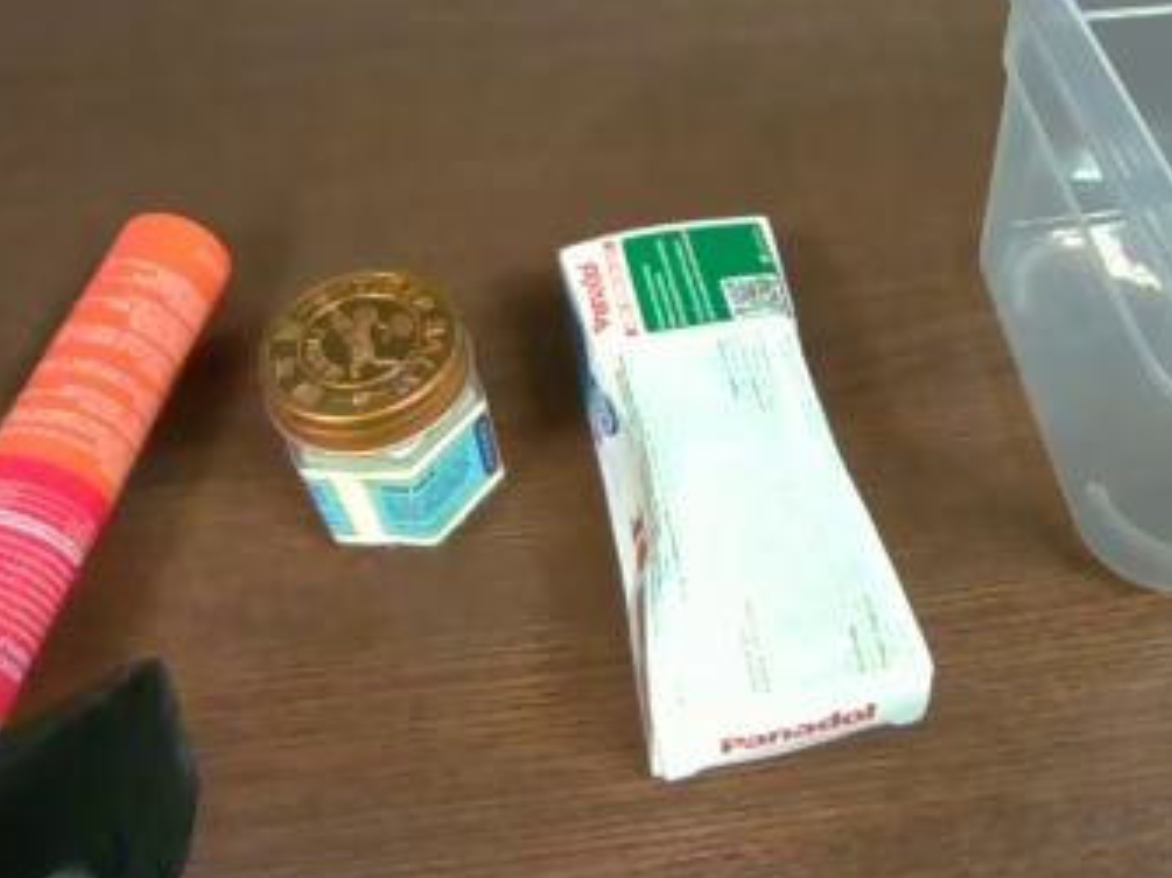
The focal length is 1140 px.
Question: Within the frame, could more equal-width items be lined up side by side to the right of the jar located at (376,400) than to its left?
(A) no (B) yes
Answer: B

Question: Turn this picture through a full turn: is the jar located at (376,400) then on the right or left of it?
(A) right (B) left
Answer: B

